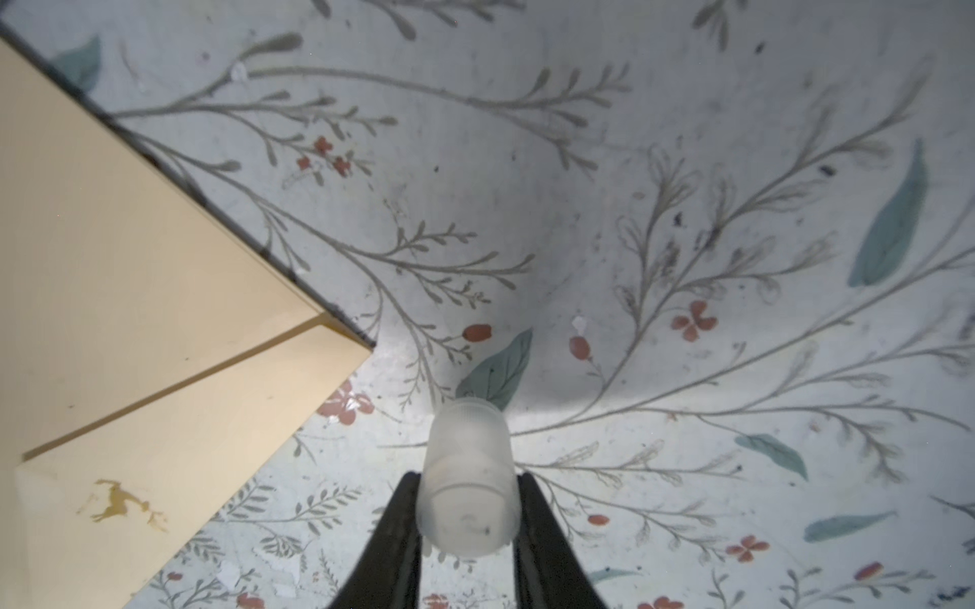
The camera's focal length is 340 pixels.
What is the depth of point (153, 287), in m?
0.094
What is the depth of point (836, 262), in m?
0.092
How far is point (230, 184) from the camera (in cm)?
8.6
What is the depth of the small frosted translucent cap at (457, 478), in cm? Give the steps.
True size ≈ 2.2 cm
Opposite edges: (421, 478), (516, 478)
Size in the image = 516 - 421 = 95 px
Distance from the camera = focal length * true size / size in the image = 340 * 2.2 / 95 = 7.9 cm
